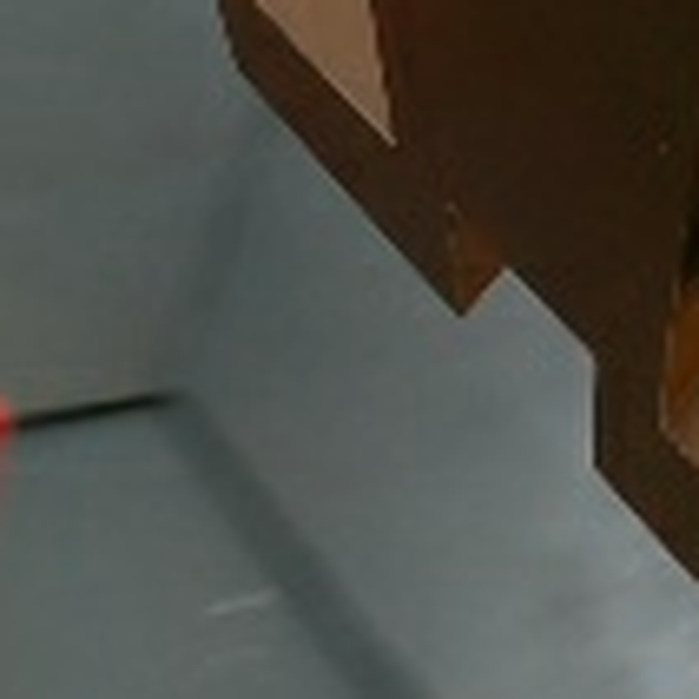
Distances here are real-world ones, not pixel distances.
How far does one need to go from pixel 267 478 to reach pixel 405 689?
0.117 meters

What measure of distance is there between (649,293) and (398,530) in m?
0.377

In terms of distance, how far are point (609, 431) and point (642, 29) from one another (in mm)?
90

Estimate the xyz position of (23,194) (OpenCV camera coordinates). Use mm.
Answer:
(-160, -59, 539)

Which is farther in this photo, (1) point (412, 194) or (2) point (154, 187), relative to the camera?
(2) point (154, 187)

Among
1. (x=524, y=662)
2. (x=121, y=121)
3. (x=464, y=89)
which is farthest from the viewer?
(x=121, y=121)

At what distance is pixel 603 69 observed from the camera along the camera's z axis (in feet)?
0.467

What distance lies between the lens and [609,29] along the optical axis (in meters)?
0.136

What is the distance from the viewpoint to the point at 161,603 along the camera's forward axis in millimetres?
488

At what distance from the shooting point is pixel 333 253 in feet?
1.994

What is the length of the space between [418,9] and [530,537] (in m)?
0.361

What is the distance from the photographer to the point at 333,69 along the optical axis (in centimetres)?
23.5

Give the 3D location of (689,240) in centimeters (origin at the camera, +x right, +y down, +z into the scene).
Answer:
(5.1, -1.2, 15.0)

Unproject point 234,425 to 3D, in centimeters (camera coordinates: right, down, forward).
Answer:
(-6.1, 3.0, 58.2)

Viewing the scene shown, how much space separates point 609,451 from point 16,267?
38.9cm

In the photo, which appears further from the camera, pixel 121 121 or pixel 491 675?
pixel 121 121

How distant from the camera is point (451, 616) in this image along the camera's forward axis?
19.98 inches

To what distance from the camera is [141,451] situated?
0.561m

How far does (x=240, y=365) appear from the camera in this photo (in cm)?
59.5

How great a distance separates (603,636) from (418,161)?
317mm

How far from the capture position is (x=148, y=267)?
592 millimetres

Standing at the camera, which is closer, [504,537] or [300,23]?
[300,23]

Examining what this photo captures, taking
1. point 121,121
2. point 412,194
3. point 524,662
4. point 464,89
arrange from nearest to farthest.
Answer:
point 464,89
point 412,194
point 524,662
point 121,121
